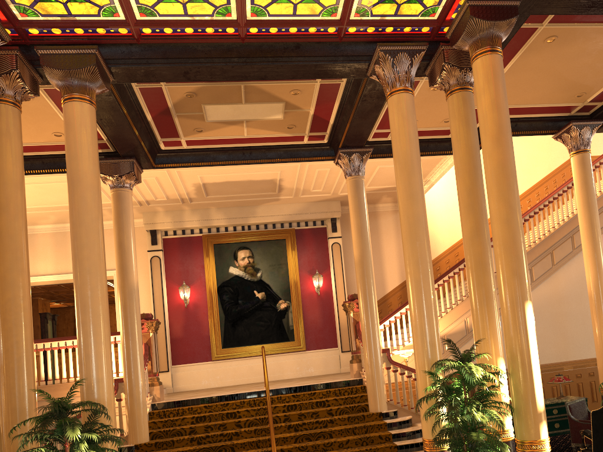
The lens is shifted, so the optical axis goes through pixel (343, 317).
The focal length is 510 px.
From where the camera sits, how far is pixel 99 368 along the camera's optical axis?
5.73m

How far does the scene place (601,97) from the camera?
30.6 ft

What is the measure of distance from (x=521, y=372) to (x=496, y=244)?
148cm

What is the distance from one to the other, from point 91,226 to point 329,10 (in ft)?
12.3

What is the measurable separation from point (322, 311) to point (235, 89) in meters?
7.51

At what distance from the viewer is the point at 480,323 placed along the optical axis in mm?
6535

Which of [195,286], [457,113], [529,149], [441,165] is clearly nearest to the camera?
[457,113]

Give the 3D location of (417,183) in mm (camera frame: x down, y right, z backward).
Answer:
(-1699, 940, -6497)

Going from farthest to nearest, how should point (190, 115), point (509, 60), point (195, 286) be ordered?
1. point (195, 286)
2. point (190, 115)
3. point (509, 60)

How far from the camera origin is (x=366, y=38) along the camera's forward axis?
6689 millimetres

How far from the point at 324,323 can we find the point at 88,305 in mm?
8921

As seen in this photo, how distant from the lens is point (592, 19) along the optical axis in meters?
6.91

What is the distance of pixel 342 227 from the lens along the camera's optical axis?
587 inches

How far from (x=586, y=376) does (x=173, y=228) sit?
1091 centimetres

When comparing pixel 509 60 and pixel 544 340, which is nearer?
pixel 509 60

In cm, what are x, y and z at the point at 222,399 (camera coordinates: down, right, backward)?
(161, -231, -1006)

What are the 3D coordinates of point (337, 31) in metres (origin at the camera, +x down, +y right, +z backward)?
(-3.64, -0.10, -6.52)

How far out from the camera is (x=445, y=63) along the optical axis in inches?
259

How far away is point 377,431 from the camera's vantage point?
9.02 meters

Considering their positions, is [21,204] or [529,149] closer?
[21,204]

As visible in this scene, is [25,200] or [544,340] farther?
[544,340]

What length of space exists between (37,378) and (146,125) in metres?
10.4

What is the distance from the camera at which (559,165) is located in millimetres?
16189
